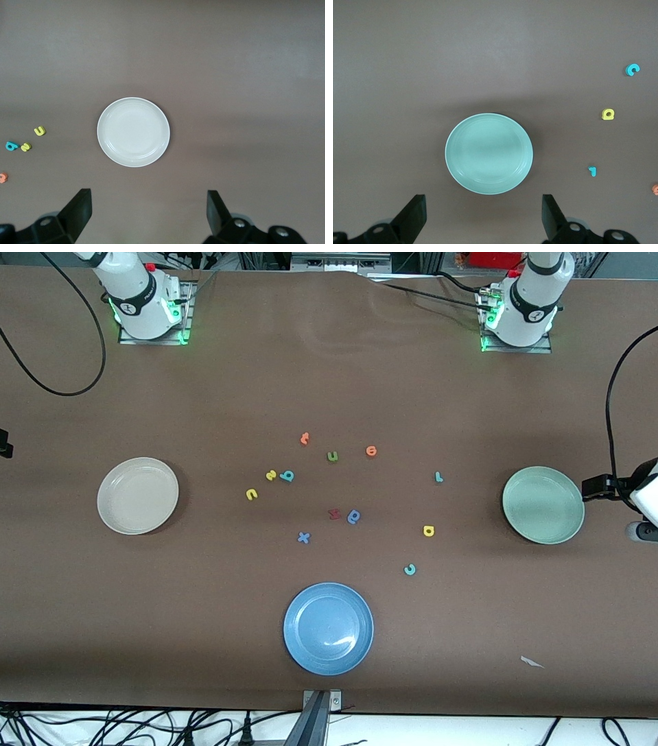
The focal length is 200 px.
Check the distance from my fingertips to the green plate near [488, 154]. [cm] Answer in JSON. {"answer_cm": 30.0}
